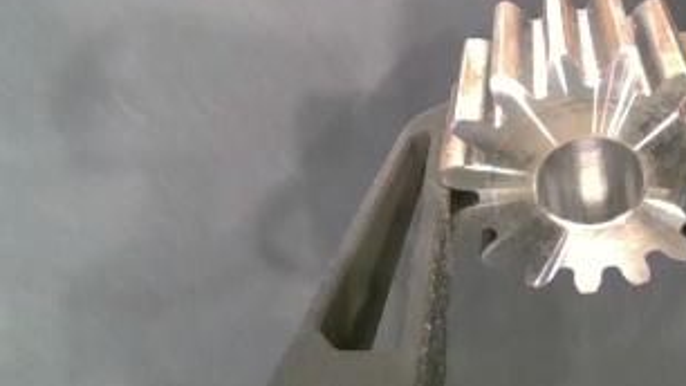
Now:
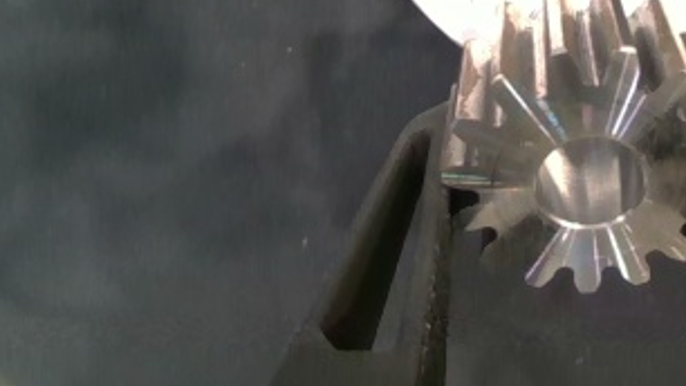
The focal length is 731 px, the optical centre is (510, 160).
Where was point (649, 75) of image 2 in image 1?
on the gripper
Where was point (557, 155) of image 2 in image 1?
moved
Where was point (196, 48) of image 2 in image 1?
out of view
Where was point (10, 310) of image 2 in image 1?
out of view
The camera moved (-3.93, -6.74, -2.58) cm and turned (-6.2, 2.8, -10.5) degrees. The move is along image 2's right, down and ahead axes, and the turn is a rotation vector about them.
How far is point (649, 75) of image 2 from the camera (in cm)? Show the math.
Same point in image 1: it moves with the camera, so can't triangulate
Depth by eye ≈ 10.1 cm
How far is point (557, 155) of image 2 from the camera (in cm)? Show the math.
Same point in image 1: it moved, so can't triangulate
Depth by eye ≈ 10.1 cm
